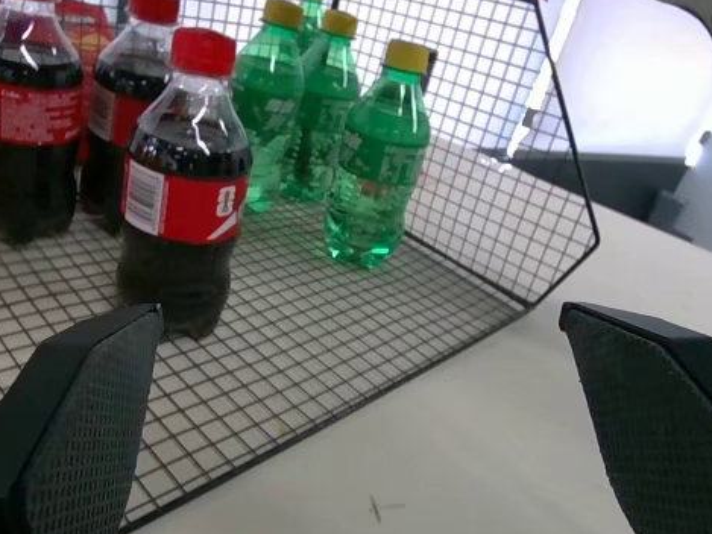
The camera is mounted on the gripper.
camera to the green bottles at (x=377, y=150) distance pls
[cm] 40.0 centimeters
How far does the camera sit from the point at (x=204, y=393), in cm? 28.6 centimeters
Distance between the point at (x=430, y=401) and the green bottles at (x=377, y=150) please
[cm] 16.8 centimeters
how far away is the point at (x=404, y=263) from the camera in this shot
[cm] 47.5 centimeters
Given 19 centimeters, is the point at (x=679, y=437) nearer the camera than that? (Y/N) Y
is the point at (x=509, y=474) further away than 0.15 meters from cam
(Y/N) Y
